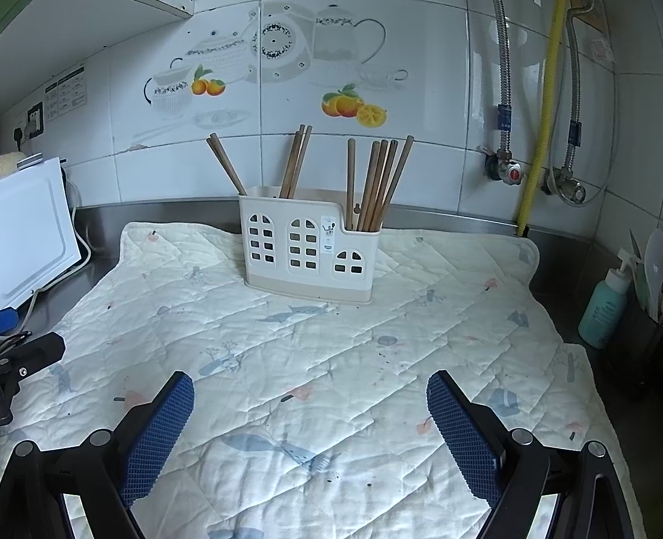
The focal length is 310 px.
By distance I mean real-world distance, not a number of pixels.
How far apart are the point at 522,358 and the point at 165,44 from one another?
74.2 cm

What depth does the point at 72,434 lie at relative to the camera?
0.608 feet

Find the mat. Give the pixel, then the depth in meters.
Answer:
(309,374), 0.306 meters

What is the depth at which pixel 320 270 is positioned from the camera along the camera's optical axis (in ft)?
1.361

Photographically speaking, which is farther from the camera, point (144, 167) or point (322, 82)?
point (144, 167)

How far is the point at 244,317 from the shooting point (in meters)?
0.388

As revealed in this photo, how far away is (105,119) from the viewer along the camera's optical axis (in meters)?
0.446

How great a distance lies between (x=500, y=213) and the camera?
470mm

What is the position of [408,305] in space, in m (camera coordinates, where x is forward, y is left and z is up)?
(0.431, -0.110, -0.050)

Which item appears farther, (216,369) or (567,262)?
(567,262)

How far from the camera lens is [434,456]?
217 millimetres

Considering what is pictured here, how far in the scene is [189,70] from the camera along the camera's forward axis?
0.406 metres

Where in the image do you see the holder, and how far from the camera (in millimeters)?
[309, 249], 405 millimeters

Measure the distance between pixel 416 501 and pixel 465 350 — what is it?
205 millimetres

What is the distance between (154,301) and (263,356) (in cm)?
21.2

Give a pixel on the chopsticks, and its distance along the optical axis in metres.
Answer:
[372,182], 0.320 metres

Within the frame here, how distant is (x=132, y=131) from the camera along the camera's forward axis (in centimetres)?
46.0

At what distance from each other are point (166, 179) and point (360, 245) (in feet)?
1.282

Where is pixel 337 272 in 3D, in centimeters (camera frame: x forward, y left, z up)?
(41.3, -0.8, -0.4)
